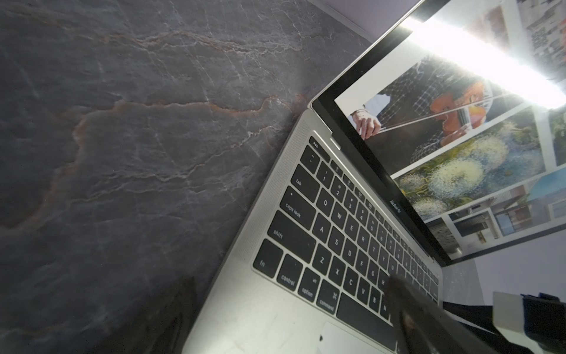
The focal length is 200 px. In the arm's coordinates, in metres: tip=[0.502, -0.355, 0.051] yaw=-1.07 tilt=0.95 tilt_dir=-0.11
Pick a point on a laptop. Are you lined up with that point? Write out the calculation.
Laptop: pixel (260, 321)
Going straight down, the gripper lands at: (258, 278)
Error right in the picture ~ 0.002 m
Error up in the picture ~ -0.022 m
Picture right, in the arm's axes = (cos(yaw), sin(yaw)) = (cos(-1.07), sin(-1.07)) = (0.480, -0.877)
Picture up, in the arm's axes = (-sin(yaw), cos(yaw)) = (0.877, 0.480)
Move = error right * picture right + error up * picture up = 0.002 * (0.480, -0.877) + (-0.022) * (0.877, 0.480) = (-0.018, -0.012) m
Goal = tip + move = (0.502, -0.355) + (-0.018, -0.012) = (0.484, -0.367) m
Length of the move = sqrt((-0.018)**2 + (-0.012)**2) = 0.022 m
Lined up (within 0.02 m)? 0.022 >= 0.02, so no
